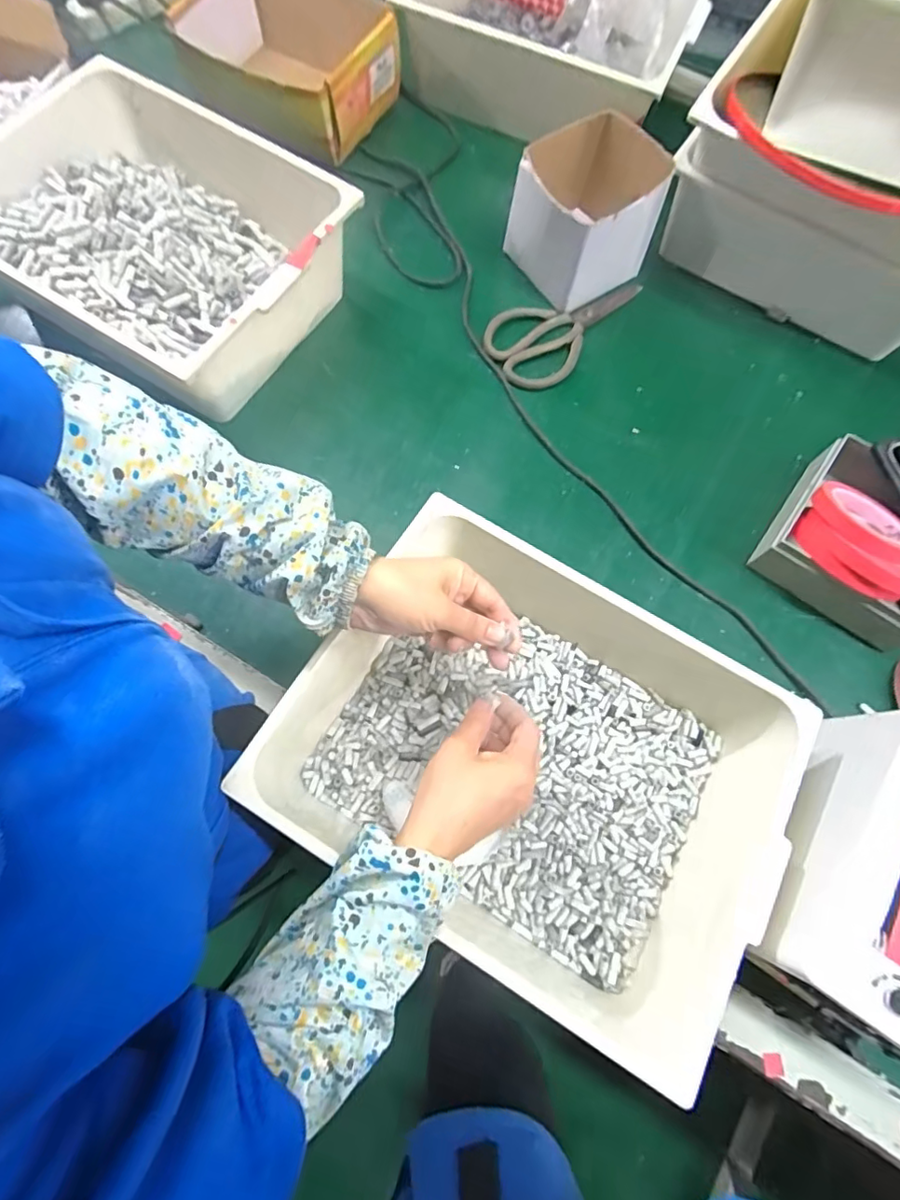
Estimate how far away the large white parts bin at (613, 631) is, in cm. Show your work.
Opposite edges: (325, 638), (762, 935)
Physical span across the line of sight ≈ 42.5 cm
Span in pixels = √((762 - 325)² + (935 - 638)²) = 528 px
Focal length ≈ 540 px
Distance from the camera = focal length × physical span / span in pixels = 540 × 42.5 / 528 = 43.5 cm
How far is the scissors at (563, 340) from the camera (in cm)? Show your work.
Opposite edges: (484, 329), (634, 298)
Physical span across the line of sight ≈ 18.8 cm
Span in pixels = √((634 - 484)² + (329 - 298)²) = 153 px
Distance from the camera = focal length × physical span / span in pixels = 540 × 18.8 / 153 = 66.4 cm
